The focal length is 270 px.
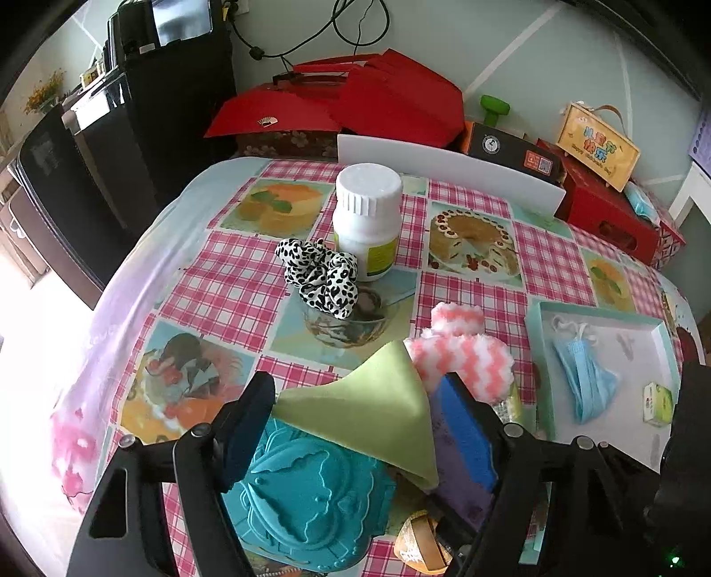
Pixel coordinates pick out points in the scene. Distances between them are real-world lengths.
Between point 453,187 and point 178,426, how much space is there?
0.425 m

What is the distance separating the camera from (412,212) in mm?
312

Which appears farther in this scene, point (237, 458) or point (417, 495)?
point (417, 495)

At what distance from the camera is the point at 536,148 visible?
313 millimetres

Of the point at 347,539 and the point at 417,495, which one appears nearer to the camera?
the point at 347,539

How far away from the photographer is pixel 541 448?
2.40 inches

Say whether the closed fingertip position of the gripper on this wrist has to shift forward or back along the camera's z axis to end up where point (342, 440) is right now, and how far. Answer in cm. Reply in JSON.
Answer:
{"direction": "back", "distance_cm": 3.0}

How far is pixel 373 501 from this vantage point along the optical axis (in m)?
0.094

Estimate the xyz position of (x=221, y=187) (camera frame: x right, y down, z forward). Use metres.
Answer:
(-0.196, -0.175, 0.343)

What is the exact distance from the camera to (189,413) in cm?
18.1

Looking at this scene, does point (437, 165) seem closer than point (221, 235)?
No

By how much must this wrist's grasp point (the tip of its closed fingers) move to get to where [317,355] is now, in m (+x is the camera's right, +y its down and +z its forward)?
(-0.029, 0.006, 0.087)

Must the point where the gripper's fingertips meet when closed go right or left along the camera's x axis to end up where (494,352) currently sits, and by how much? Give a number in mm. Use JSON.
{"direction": "right", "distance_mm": 89}

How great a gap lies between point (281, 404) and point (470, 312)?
5.90 inches

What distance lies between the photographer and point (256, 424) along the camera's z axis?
0.087m

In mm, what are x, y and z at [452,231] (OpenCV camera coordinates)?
(116, -87, 300)

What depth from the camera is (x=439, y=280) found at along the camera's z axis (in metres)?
0.262

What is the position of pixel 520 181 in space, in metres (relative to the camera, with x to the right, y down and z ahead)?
(0.270, -0.201, 0.350)

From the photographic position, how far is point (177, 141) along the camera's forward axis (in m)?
0.422

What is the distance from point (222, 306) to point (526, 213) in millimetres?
409

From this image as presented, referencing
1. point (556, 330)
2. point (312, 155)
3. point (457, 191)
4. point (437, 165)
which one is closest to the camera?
point (556, 330)

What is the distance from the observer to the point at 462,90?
1.528ft

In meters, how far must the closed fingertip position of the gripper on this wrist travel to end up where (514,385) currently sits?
0.110

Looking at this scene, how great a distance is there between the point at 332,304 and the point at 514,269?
21.2 centimetres

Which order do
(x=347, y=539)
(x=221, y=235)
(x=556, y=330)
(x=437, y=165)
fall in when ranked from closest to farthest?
(x=347, y=539), (x=556, y=330), (x=221, y=235), (x=437, y=165)

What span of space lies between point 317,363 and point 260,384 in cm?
12.0

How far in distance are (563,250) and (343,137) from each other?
0.379 metres
